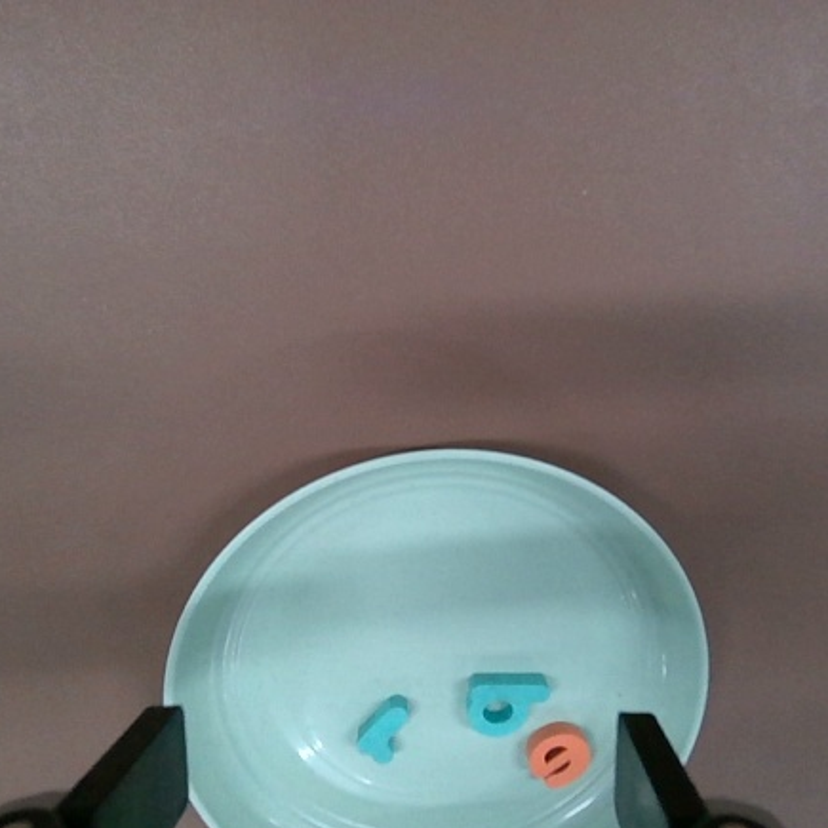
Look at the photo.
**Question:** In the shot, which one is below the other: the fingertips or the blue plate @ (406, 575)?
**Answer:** the fingertips

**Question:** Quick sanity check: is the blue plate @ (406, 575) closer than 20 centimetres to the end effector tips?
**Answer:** yes

